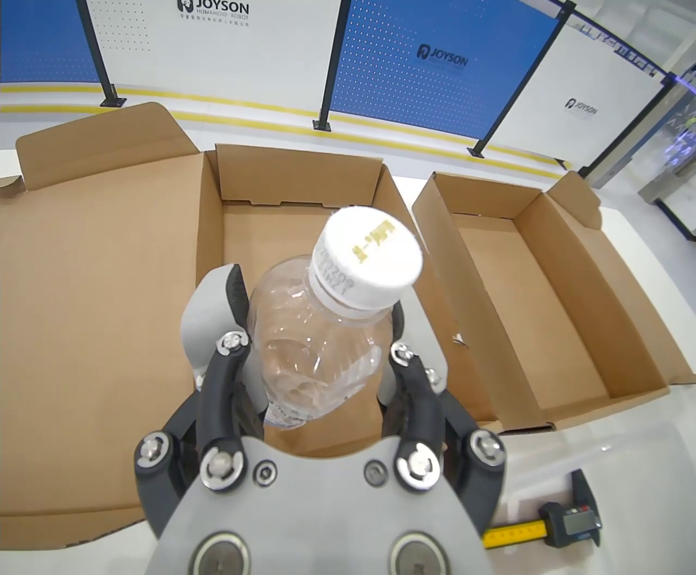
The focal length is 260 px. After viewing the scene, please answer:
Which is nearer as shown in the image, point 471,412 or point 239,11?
point 471,412

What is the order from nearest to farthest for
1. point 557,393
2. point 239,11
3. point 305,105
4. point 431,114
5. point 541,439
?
point 541,439
point 557,393
point 239,11
point 305,105
point 431,114

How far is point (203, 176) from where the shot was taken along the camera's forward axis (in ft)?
0.851

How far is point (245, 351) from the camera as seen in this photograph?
0.091 metres

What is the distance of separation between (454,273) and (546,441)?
0.204 meters

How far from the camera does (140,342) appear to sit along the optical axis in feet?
0.576

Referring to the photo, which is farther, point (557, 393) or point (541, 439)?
point (557, 393)

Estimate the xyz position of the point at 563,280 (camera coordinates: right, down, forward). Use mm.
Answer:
(348, -16, 369)

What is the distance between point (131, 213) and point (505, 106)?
114.16 inches

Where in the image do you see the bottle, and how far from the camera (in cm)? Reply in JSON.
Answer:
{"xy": [320, 349], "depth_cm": 10.0}

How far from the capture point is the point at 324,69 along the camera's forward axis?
1.697m

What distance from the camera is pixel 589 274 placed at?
340mm

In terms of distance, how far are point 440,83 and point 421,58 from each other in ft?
0.847

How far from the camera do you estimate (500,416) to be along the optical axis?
24.8 centimetres

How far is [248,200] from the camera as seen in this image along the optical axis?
32.3 cm

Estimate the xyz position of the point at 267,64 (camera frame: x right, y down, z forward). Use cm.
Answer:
(-40.0, -146.9, 162.0)

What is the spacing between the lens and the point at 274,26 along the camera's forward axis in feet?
4.768

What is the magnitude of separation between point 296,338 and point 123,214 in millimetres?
241

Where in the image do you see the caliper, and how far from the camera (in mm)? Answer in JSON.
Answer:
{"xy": [567, 521], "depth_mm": 208}
